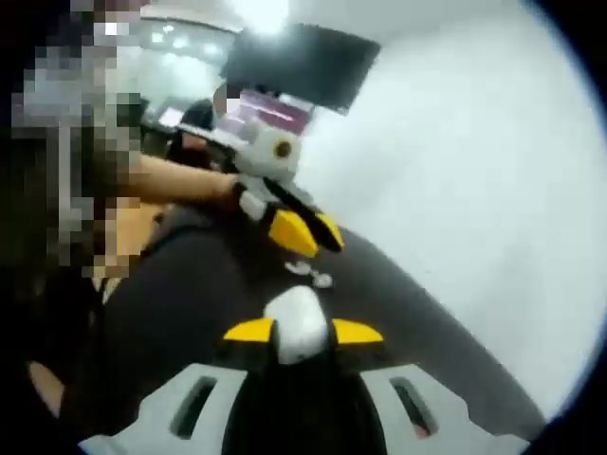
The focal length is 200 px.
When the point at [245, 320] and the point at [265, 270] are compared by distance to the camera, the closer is the point at [245, 320].
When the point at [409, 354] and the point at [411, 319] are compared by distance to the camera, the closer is the point at [409, 354].
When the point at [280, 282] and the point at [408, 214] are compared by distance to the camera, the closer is the point at [280, 282].
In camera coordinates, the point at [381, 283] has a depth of 0.378 metres.
